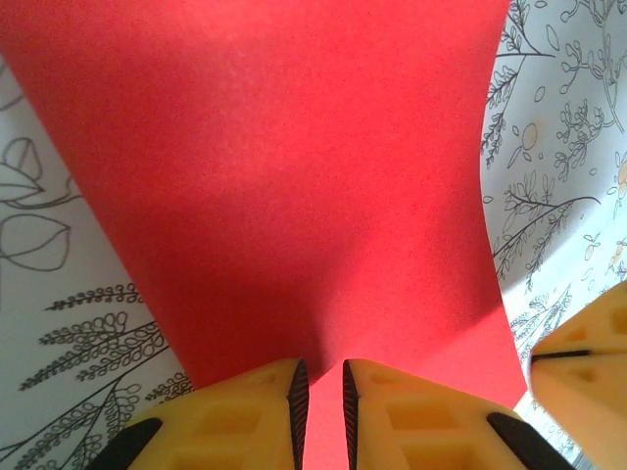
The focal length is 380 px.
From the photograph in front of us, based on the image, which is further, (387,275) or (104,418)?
(387,275)

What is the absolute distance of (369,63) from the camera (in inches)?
3.25

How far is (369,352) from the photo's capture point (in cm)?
10.6

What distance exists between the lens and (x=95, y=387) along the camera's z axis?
0.221 feet

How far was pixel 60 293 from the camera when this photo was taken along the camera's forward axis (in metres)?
0.06

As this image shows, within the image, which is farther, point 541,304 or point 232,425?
point 541,304

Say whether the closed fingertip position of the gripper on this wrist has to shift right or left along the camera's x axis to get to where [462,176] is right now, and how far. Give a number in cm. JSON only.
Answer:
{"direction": "right", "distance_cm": 4.1}

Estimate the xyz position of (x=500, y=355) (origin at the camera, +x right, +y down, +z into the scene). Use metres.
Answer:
(0.073, 0.048, 0.150)

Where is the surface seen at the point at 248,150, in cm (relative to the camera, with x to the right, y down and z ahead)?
(-1.3, -1.6, 7.2)

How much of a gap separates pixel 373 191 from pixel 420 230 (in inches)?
0.87

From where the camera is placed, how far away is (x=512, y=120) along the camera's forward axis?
12.0 cm

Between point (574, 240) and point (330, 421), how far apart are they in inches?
5.43

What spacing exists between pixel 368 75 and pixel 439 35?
2.4 cm

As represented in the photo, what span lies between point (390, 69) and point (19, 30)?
6.7 cm

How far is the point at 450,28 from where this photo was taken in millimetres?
93

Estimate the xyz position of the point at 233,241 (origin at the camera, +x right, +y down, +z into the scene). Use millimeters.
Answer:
(-16, 1, 74)

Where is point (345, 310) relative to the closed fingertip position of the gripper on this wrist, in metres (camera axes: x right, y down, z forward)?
(0.005, -0.015, 0.003)

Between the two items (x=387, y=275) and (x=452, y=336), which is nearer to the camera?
(x=387, y=275)

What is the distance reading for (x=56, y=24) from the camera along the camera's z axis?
0.05 metres

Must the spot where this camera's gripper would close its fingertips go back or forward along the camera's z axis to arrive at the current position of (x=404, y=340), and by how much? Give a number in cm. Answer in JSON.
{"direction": "forward", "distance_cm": 2.0}

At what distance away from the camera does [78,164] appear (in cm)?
5.8

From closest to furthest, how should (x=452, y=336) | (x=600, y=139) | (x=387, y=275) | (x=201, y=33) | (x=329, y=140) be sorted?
(x=201, y=33) < (x=329, y=140) < (x=387, y=275) < (x=452, y=336) < (x=600, y=139)

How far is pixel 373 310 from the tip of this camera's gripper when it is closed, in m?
0.02

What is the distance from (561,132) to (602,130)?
0.04 meters

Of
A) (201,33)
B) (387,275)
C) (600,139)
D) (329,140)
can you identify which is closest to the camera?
(201,33)

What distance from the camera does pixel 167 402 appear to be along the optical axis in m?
0.07

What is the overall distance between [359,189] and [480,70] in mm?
52
